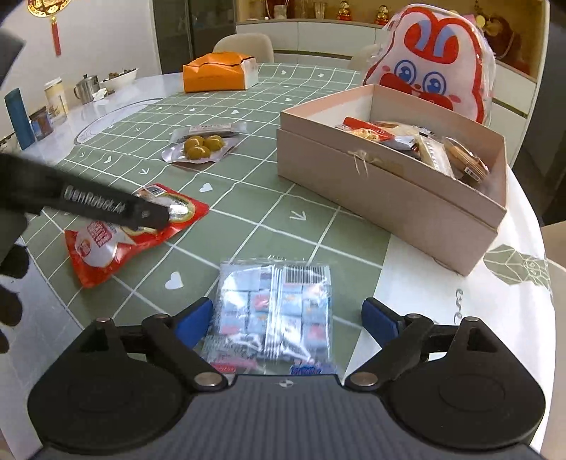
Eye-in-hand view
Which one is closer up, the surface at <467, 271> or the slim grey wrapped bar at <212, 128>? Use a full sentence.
Between the surface at <467, 271> and the slim grey wrapped bar at <212, 128>, the one closer to the camera is the surface at <467, 271>.
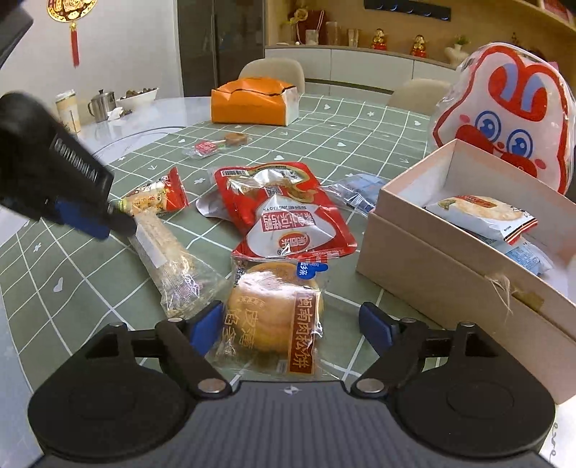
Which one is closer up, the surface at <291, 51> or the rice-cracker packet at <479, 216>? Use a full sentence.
Between the surface at <291, 51> and the rice-cracker packet at <479, 216>, the one closer to the camera is the rice-cracker packet at <479, 216>.
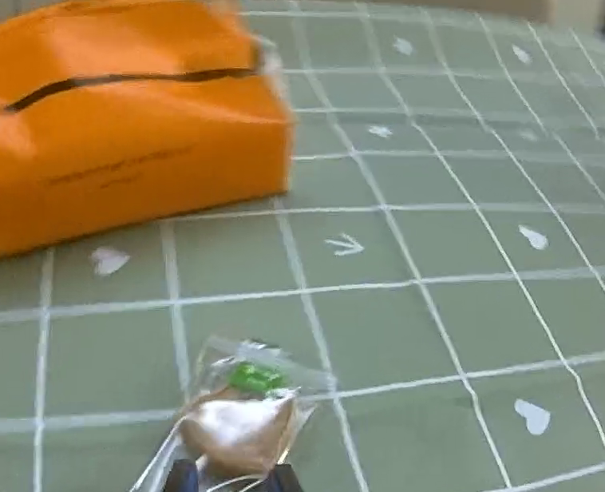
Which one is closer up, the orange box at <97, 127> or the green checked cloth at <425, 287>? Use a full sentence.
Between the orange box at <97, 127> and the green checked cloth at <425, 287>, the one closer to the camera is the orange box.
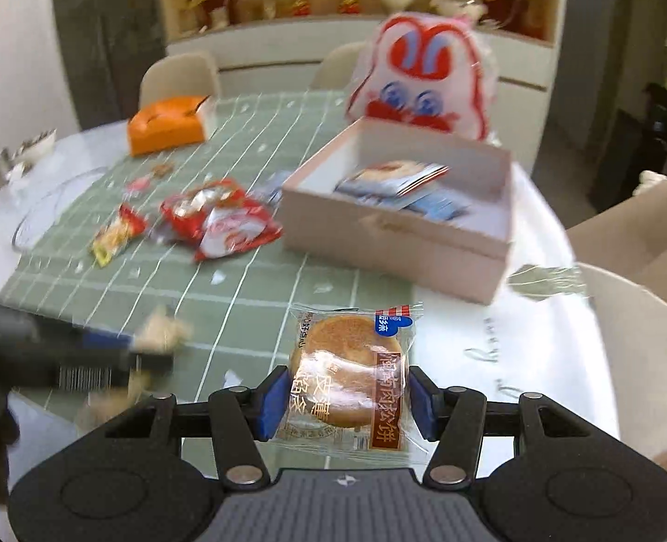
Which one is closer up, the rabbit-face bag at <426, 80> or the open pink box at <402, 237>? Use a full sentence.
Between the rabbit-face bag at <426, 80> and the open pink box at <402, 237>, the one closer to the camera is the open pink box.
